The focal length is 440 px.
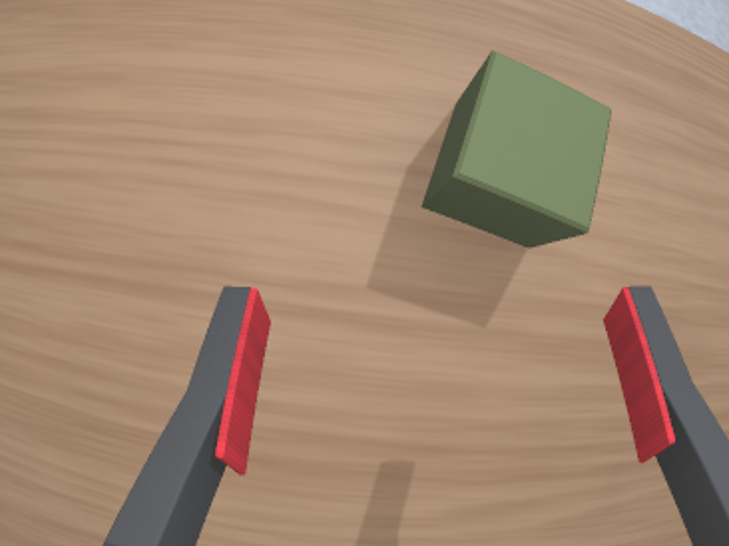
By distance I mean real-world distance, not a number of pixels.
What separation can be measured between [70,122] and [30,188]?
0.122 feet

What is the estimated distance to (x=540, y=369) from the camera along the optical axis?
18.6 centimetres

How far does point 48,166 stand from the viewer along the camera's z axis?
0.173 metres

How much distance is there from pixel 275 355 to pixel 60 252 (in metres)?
0.112

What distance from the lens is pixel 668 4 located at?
124.6 cm

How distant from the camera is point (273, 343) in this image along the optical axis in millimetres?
178

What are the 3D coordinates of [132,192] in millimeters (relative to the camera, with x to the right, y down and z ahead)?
(-103, -34, 176)

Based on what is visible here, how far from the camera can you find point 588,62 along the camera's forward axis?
19.8cm

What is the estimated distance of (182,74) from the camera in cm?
18.0

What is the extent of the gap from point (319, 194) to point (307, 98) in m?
0.044

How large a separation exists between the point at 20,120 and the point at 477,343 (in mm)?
251

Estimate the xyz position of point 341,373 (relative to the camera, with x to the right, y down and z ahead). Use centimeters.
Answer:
(-1.0, 4.1, 17.9)

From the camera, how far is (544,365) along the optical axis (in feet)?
0.611

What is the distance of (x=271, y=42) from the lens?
0.185m
